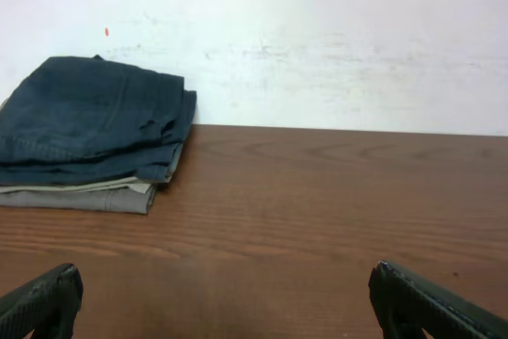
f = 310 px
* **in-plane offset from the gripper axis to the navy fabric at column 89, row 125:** Left by 7.2 inches, down by 2.1 inches.
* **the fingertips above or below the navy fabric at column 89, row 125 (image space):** Below.
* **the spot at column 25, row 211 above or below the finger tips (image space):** Above.
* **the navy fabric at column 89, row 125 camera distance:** 16.0 inches.
